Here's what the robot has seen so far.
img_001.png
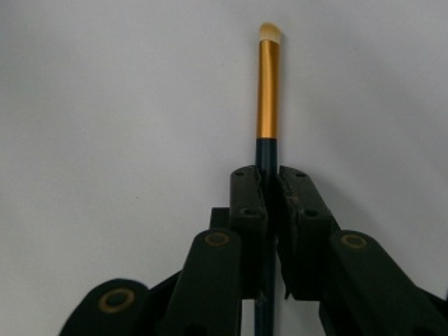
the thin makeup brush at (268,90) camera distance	4.2 inches
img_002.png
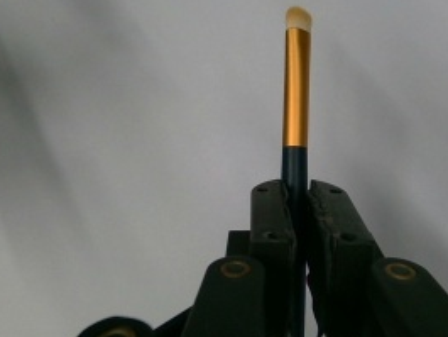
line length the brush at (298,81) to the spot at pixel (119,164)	4.9 inches
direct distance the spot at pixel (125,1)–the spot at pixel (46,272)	6.1 inches
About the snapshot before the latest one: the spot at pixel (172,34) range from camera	4.9 inches
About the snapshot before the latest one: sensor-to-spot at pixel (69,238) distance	4.8 inches
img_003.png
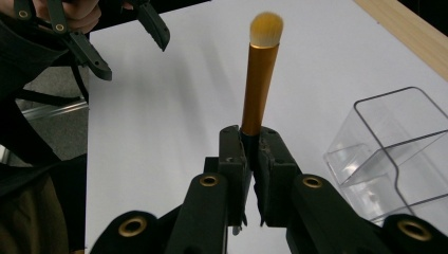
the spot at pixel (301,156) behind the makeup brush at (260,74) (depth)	8.2 inches
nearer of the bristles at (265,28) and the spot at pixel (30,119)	the bristles at (265,28)
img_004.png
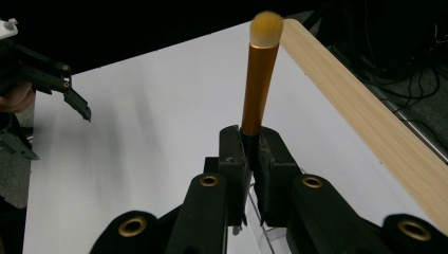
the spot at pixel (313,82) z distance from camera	16.7 inches
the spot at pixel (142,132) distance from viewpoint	15.4 inches
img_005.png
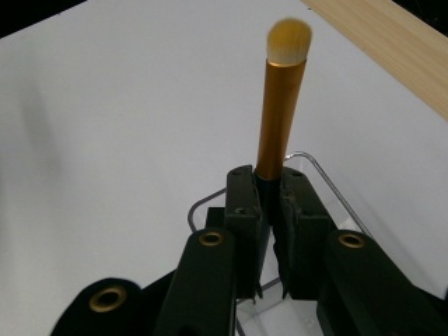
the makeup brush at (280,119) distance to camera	3.1 inches
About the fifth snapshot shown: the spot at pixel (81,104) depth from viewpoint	12.8 inches
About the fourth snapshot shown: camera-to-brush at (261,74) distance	2.9 inches
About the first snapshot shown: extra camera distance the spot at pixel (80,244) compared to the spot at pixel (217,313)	2.9 inches
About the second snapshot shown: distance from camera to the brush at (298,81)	3.5 inches
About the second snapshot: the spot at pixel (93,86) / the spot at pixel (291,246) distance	6.9 inches
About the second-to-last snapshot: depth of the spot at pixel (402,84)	54.4 inches
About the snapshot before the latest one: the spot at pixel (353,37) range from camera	48.4 inches
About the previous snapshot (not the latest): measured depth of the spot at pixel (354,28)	48.0 inches
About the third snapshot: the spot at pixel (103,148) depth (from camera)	12.5 inches
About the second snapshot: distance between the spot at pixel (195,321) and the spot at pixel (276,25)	6.5 inches
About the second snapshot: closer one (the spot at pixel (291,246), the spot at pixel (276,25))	the spot at pixel (291,246)
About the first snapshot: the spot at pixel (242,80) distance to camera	4.7 inches
